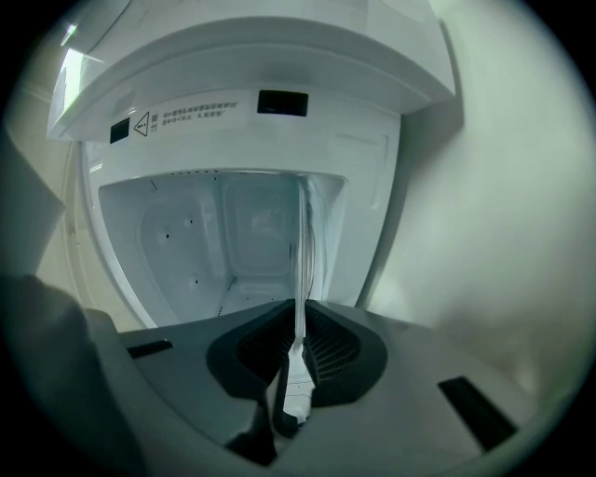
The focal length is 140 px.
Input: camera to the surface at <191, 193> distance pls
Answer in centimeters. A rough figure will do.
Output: I'd say 20 centimeters.
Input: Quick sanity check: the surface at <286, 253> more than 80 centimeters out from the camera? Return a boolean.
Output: False
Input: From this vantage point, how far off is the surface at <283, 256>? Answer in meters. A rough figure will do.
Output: Depth: 0.36 meters.
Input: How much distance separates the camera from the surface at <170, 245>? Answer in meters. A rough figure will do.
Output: Its depth is about 0.16 meters.
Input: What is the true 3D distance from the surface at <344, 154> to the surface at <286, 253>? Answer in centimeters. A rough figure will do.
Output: It's about 32 centimeters.
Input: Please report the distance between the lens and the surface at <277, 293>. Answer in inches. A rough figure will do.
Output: 14 inches, roughly.
